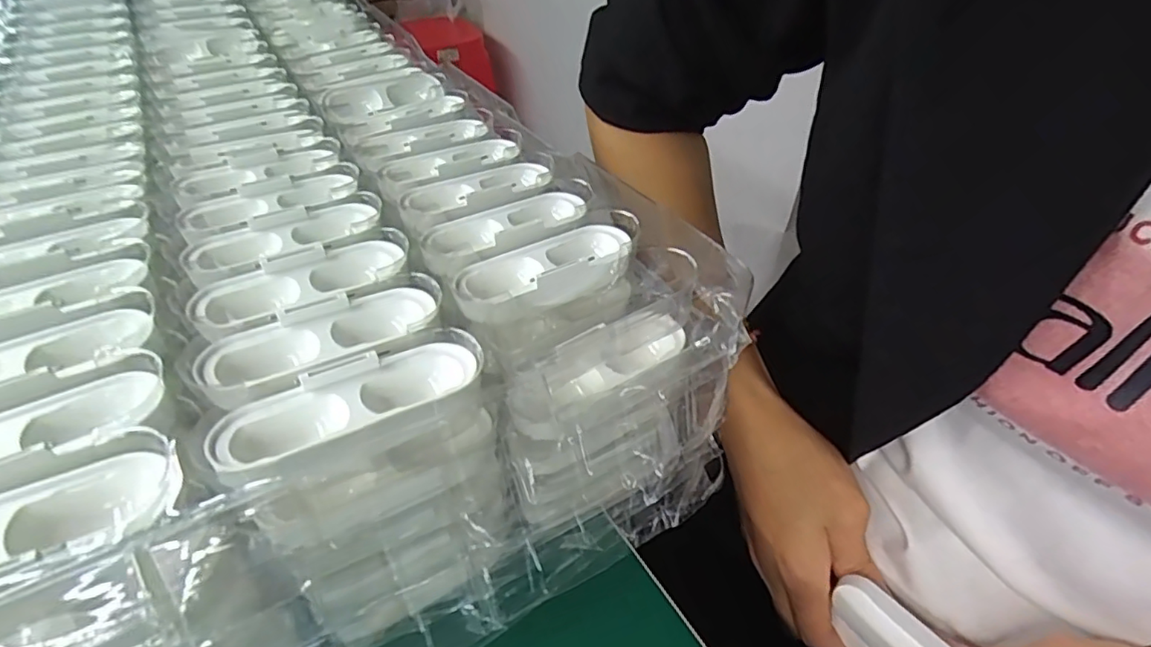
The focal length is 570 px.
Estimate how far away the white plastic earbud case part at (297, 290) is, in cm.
19.0
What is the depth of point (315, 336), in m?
0.165
